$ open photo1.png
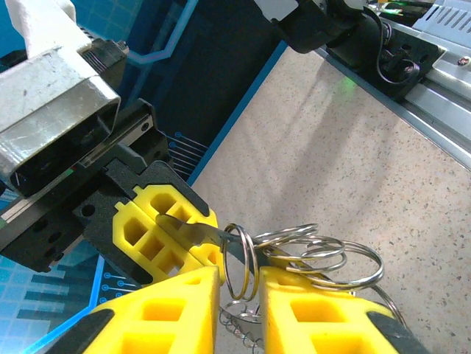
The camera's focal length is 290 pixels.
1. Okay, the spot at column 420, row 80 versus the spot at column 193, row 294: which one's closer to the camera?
the spot at column 193, row 294
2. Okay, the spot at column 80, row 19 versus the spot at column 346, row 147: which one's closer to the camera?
the spot at column 346, row 147
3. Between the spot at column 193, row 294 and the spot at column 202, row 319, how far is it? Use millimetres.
around 11mm
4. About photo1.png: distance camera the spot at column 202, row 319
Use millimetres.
around 62mm
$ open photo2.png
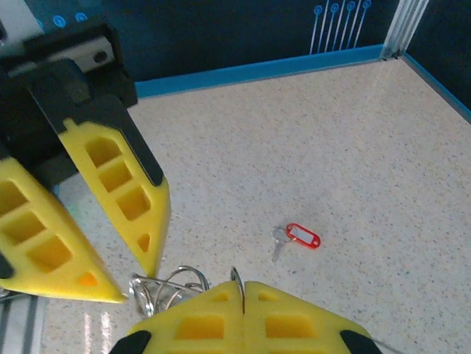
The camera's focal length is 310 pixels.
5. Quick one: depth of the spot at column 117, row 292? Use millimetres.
around 109mm
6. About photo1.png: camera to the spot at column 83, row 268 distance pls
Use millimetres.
around 764mm
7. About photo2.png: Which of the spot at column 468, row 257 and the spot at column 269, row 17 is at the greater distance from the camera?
the spot at column 269, row 17
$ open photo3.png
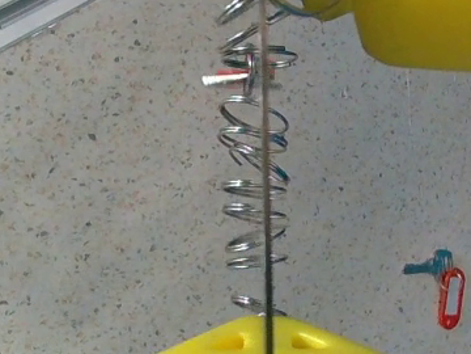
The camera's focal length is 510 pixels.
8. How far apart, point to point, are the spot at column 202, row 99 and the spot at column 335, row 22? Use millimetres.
around 125mm
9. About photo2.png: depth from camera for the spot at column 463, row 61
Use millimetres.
around 578mm
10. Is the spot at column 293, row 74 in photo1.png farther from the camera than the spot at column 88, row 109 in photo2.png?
yes
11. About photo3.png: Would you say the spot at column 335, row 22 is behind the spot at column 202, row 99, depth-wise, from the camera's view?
yes
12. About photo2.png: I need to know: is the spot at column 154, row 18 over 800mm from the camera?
no
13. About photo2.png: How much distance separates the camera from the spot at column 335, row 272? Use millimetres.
around 375mm
